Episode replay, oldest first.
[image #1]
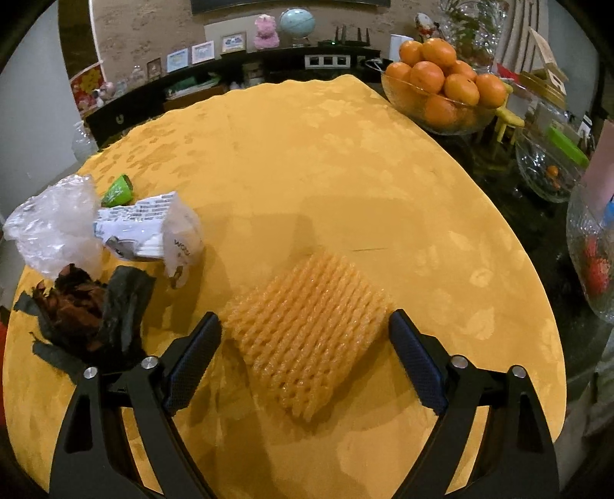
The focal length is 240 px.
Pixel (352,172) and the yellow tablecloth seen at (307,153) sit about 2.1 inches from each other.
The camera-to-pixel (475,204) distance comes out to 6.4 inches.
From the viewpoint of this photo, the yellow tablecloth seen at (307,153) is 8.8 inches away.
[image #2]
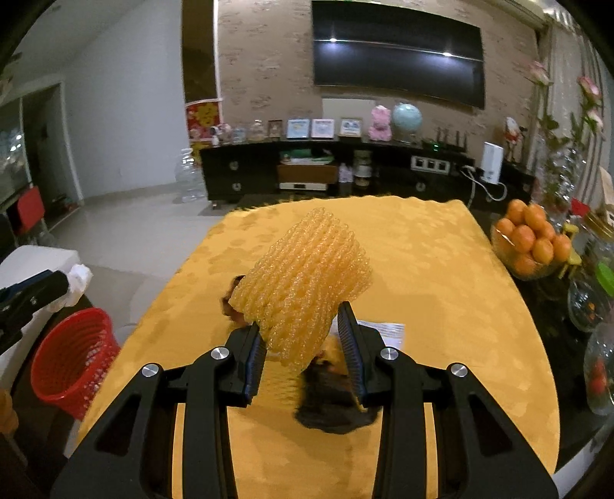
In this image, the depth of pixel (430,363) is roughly 8.7 inches.
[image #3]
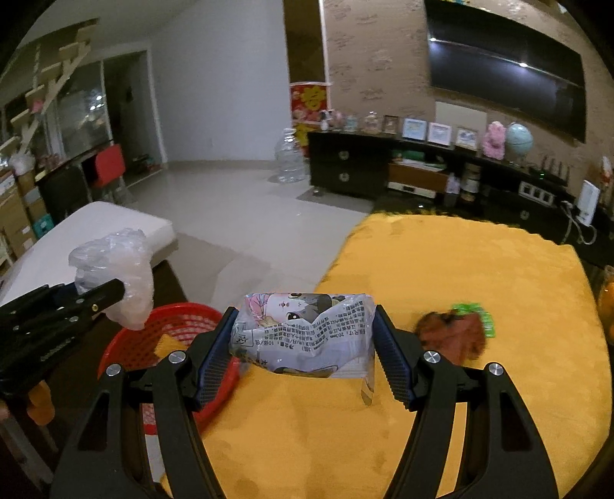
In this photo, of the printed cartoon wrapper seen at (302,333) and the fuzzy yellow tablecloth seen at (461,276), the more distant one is the fuzzy yellow tablecloth.
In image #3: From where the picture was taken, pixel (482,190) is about 41.4 inches away.
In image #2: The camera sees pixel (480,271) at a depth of 13.4 inches.
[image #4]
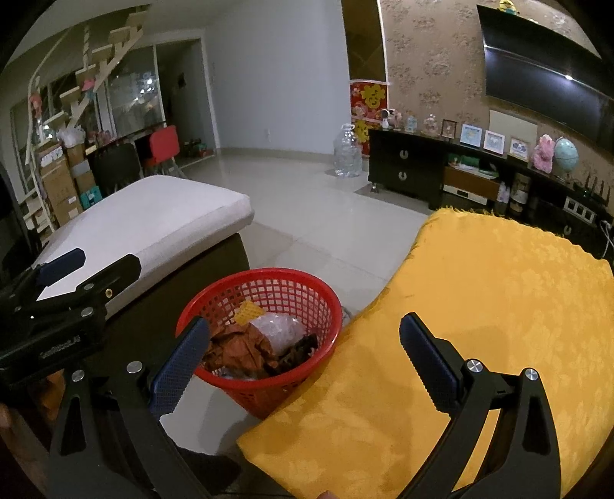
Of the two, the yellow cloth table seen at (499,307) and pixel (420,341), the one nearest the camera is pixel (420,341).
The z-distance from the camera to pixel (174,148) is 79.0 inches.
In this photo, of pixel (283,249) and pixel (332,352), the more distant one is pixel (283,249).
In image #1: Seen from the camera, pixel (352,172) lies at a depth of 7.9 inches.
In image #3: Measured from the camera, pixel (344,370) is 3.5 inches away.
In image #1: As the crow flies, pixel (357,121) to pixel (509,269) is 10.0 inches.
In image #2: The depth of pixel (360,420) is 5.8 inches.
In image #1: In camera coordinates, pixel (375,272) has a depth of 5.4 inches.
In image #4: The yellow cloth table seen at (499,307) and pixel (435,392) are 11.7 inches apart.
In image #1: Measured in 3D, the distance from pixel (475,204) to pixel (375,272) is 4.7 inches.
